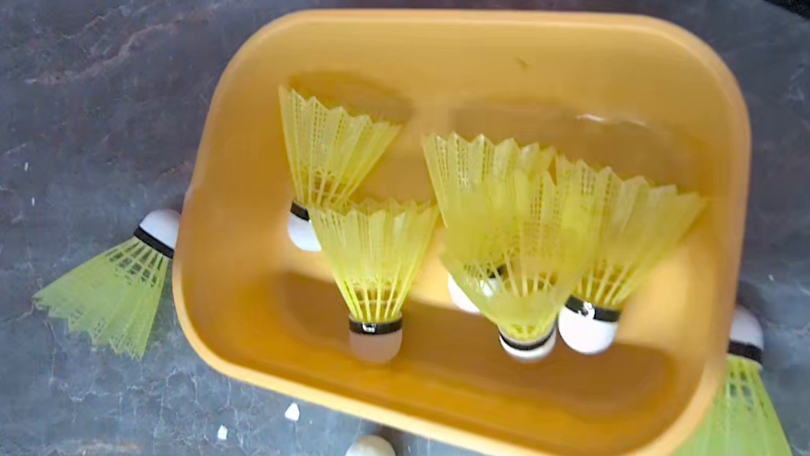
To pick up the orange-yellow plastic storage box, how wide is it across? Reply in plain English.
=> I'd estimate 165 mm.
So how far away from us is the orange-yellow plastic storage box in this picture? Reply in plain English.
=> 247 mm from the camera.
